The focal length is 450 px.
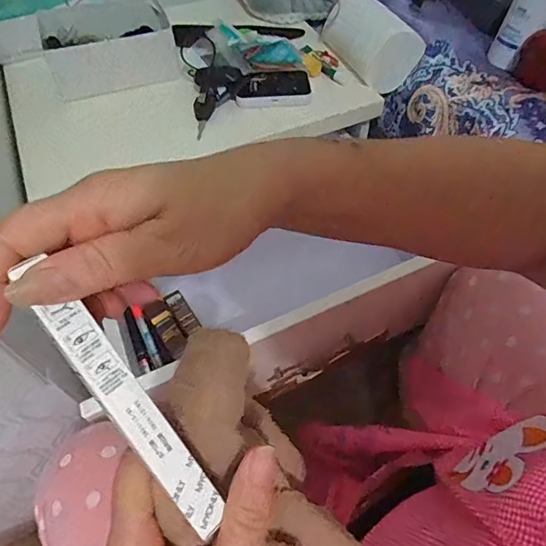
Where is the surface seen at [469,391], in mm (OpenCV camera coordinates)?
(213, 128, 484)

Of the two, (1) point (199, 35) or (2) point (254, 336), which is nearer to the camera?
(2) point (254, 336)

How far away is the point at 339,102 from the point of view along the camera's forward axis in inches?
23.50

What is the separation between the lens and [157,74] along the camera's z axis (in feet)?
2.022

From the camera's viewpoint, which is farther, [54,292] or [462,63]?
[462,63]

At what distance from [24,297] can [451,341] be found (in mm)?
480

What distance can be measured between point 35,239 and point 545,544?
10.27 inches

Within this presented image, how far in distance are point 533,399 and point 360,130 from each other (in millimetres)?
427

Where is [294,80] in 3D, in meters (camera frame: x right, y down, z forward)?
(0.030, -0.271, 0.610)

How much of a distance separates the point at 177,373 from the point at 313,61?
22.30 inches

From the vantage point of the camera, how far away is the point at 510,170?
23.1cm

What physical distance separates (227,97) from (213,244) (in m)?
0.476

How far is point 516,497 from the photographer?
245mm

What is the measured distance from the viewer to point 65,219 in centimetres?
17.5

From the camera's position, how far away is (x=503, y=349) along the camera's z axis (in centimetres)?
46.4

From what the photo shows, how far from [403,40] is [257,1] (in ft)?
0.860

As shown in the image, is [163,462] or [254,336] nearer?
[163,462]

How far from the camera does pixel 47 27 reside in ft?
2.056

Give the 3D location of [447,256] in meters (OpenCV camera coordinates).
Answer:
(0.108, -0.011, 0.272)

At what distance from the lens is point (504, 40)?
0.586 m

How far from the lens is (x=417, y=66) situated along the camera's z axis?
63.1 centimetres

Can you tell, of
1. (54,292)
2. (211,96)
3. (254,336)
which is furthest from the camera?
(211,96)

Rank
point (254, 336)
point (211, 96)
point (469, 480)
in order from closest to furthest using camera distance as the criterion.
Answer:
1. point (469, 480)
2. point (254, 336)
3. point (211, 96)
